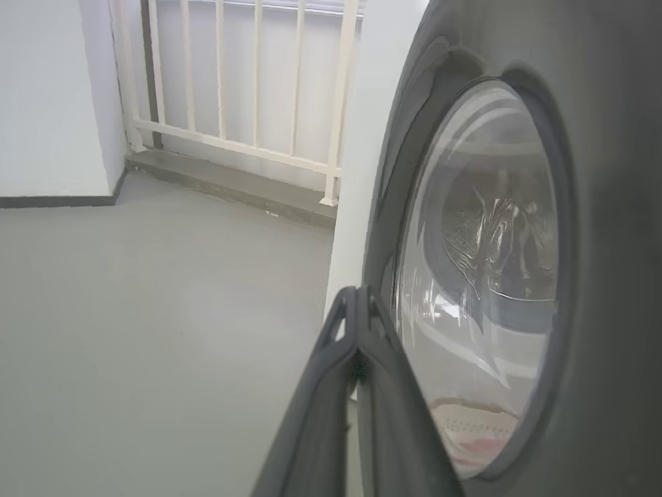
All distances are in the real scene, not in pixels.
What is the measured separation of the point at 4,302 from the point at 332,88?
1168 millimetres

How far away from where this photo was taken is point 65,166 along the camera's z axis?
1.321m

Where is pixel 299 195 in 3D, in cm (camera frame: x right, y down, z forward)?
(-13.6, -23.5, 149.5)

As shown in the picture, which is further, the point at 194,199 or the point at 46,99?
the point at 194,199

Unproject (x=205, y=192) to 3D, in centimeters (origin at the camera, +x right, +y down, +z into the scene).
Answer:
(-58.1, -26.2, 161.2)

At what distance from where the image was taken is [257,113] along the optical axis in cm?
141.1

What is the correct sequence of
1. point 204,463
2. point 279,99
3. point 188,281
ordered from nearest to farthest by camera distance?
point 204,463, point 188,281, point 279,99

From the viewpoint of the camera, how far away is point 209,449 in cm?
59.5

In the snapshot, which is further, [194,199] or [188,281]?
[194,199]

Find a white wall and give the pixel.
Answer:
[6,96]

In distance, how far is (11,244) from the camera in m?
1.097

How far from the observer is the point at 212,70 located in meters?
1.404

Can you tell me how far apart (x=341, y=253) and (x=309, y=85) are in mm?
974

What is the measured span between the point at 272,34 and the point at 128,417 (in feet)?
4.191

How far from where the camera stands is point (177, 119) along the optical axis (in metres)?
1.576

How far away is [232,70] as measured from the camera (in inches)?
53.96

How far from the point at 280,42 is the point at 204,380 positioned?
1.175 meters

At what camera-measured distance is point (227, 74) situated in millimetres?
1388

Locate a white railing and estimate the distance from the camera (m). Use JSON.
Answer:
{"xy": [256, 83], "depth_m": 1.354}
